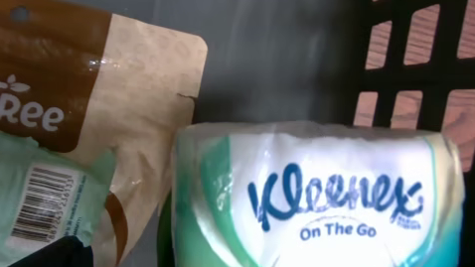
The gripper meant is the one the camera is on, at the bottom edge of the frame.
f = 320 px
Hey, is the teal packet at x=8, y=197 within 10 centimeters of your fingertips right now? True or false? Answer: True.
